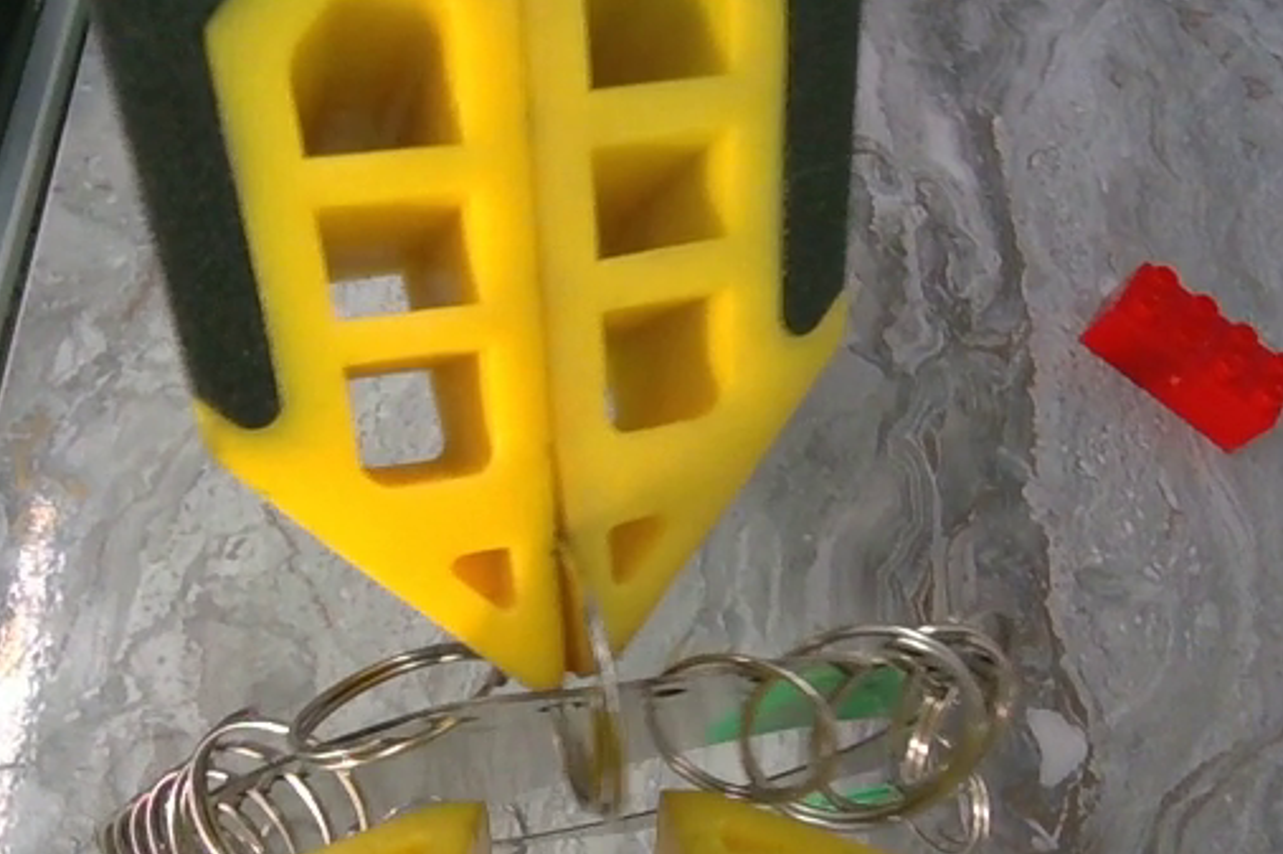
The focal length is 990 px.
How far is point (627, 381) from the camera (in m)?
0.091
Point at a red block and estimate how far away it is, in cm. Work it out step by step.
Pixel: (1162, 335)
Opposite edges: (1115, 296), (1277, 418)
Size in pixels = sqrt((1277 - 1115)^2 + (418 - 296)^2) = 203 px
Actual size ≈ 6.4 cm
Distance = focal length * actual size / size in pixels = 990 * 6.4 / 203 = 31.2 cm
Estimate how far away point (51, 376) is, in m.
0.267
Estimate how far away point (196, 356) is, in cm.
6.6
